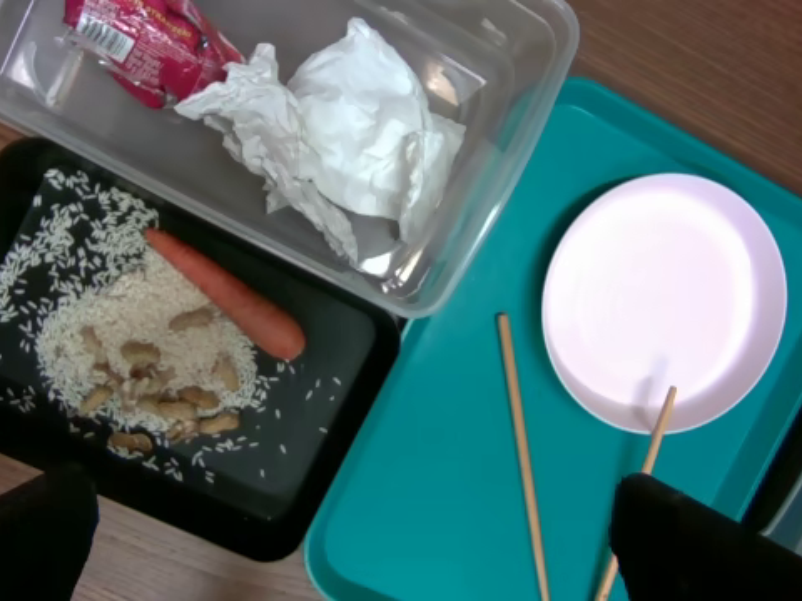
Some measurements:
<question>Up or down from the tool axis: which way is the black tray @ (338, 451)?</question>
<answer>Move down.</answer>
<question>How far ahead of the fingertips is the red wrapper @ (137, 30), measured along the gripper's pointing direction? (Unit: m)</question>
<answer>Around 0.302 metres forward.</answer>
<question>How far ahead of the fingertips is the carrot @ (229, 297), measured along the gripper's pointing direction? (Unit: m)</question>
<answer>Around 0.249 metres forward.</answer>
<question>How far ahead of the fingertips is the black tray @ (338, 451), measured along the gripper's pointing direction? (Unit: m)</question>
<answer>Around 0.225 metres forward.</answer>
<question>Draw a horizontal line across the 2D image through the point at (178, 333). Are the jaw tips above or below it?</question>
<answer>In the 2D image, the jaw tips are below the point at (178, 333).</answer>
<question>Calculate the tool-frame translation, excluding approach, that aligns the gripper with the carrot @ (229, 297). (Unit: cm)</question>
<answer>Move the gripper 8.2 centimetres left and 8.2 centimetres down.</answer>
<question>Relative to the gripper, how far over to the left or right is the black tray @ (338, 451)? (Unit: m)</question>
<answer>Should be 0.012 metres left.</answer>
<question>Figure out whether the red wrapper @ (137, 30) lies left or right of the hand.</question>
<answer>Pretty sure it's left.</answer>
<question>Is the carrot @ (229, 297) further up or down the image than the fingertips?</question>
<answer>In the image, the carrot @ (229, 297) appears further up.</answer>
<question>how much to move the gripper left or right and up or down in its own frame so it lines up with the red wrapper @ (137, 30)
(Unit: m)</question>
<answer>You'd move 0.134 metres left and 0.076 metres up.</answer>
